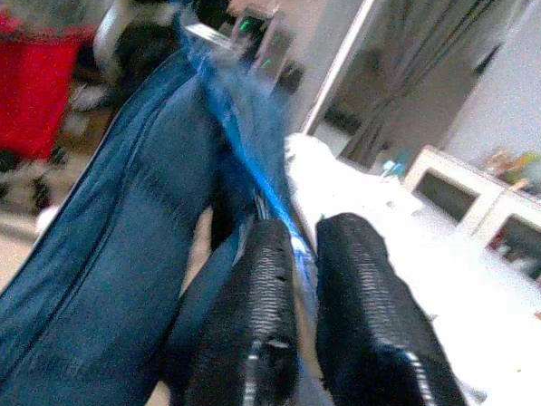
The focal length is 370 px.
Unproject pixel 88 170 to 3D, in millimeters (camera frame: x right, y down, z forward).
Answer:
(-102, -18, 202)

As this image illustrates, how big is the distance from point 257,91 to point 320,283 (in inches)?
5.19

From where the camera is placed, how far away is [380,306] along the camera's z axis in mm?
61

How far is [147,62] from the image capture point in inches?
8.53

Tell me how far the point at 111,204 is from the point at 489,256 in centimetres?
94.5

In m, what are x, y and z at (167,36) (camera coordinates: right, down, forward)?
(-0.064, -0.102, 0.220)

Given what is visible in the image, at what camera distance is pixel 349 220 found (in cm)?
8.6

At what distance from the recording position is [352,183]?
90.8 cm

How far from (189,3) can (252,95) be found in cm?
10.2

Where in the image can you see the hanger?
[249, 167]

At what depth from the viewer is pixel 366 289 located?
6.4 cm

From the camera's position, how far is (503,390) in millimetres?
320

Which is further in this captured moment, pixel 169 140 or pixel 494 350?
pixel 494 350

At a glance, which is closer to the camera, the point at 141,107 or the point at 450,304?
the point at 141,107

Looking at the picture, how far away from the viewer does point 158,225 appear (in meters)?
0.199

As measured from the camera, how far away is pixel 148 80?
0.669 ft

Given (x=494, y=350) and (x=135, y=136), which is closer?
(x=135, y=136)
